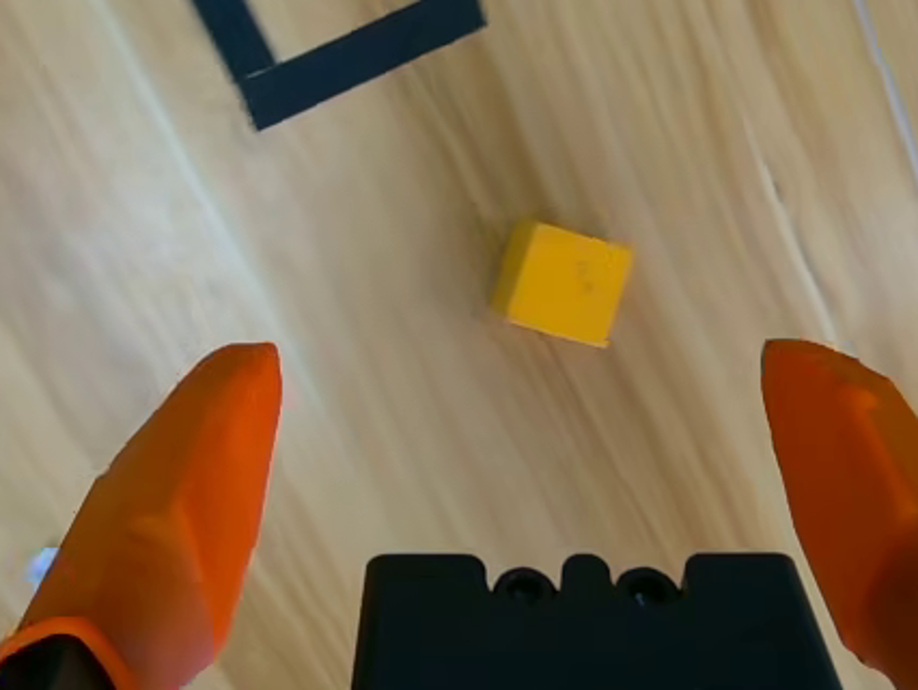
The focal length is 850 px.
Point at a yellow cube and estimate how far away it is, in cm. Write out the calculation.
Pixel: (563, 279)
Edge pixels: (546, 333), (575, 234)
Apparent size = √((575 − 546)² + (333 − 234)²) = 103 px
Physical size ≈ 3.9 cm
Distance = focal length × physical size ÷ apparent size = 850 × 3.9 ÷ 103 = 32.2 cm
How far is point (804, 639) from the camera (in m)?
0.07
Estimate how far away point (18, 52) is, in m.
0.31
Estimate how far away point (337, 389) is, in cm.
35.0
